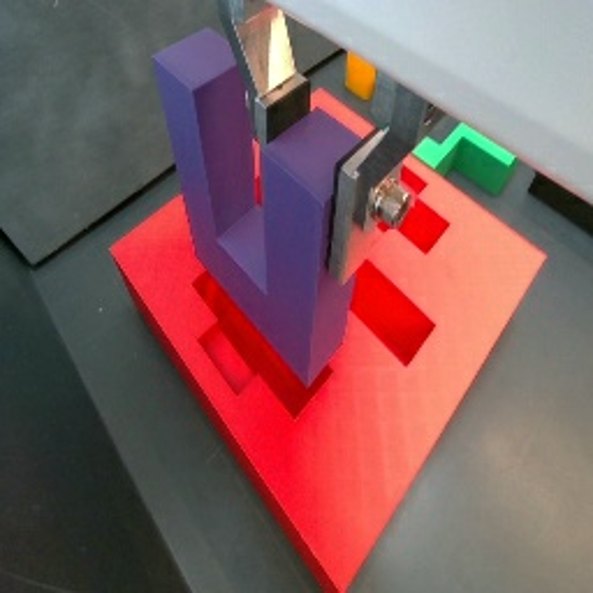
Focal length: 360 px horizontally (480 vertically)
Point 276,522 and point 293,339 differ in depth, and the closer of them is point 293,339.
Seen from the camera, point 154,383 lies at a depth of 10.9 inches.
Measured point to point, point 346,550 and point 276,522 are 2.6 inches apart.
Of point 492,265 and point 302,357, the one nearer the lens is point 302,357.
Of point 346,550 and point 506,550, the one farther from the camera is point 506,550.
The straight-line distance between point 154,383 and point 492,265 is 10.2 inches.
